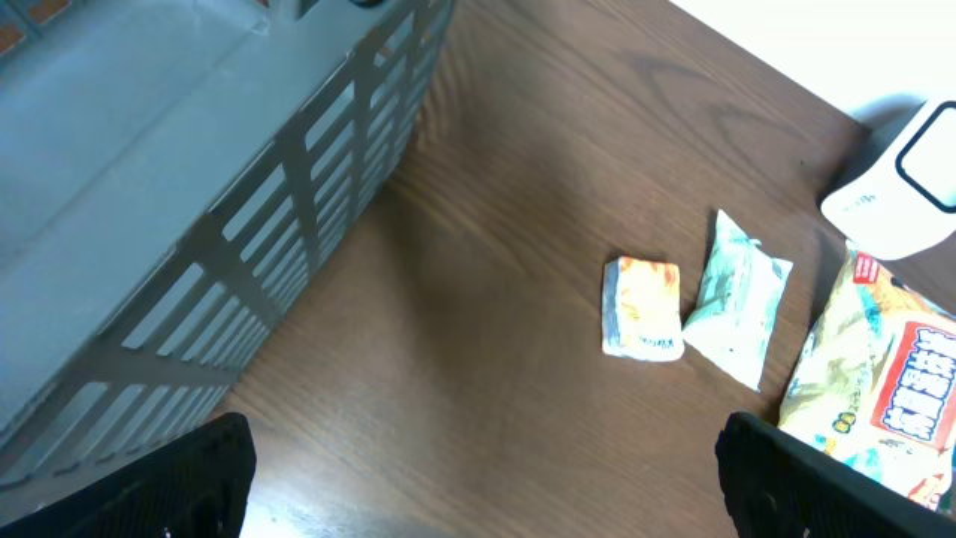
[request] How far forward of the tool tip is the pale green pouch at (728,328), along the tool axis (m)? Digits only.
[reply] 0.236
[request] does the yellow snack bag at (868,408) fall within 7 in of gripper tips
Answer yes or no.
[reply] No
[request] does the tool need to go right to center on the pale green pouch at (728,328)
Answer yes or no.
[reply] Yes
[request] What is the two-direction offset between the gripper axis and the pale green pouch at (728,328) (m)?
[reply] right by 0.186; down by 0.127
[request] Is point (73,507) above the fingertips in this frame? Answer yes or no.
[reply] No
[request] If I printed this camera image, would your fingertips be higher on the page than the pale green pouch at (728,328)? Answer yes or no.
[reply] No
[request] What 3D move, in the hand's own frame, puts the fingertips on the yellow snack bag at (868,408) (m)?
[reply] right by 0.280; down by 0.170; forward by 0.197
